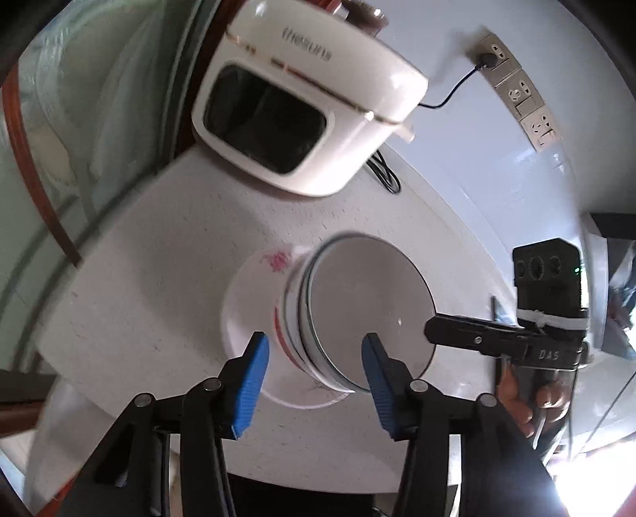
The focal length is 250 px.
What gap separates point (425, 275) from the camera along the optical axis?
428 millimetres

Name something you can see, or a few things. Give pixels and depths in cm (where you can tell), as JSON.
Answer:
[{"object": "plate", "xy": [247, 302]}, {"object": "stacked bowls", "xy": [357, 313], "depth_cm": 15.9}, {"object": "counter", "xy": [158, 278], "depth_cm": 19.7}]

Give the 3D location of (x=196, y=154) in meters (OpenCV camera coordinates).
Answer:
(-0.150, -0.152, 0.261)

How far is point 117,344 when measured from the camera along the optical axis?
15.7 centimetres

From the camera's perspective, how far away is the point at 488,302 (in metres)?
0.539

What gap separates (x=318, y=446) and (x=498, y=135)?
580 millimetres

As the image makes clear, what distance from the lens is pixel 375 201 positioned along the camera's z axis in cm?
42.4

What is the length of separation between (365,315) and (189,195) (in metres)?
0.223

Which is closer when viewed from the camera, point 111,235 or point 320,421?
point 111,235

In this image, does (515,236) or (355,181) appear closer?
(355,181)

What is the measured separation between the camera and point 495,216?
0.456 metres

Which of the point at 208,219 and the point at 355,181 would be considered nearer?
the point at 208,219

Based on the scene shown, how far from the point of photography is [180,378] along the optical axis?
7.07 inches

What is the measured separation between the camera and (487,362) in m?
0.439

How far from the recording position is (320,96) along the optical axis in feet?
0.505

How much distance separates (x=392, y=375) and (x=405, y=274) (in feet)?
0.371

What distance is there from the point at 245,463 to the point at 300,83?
1.097 ft

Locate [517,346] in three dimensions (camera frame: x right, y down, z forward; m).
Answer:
(0.134, 0.048, 0.115)
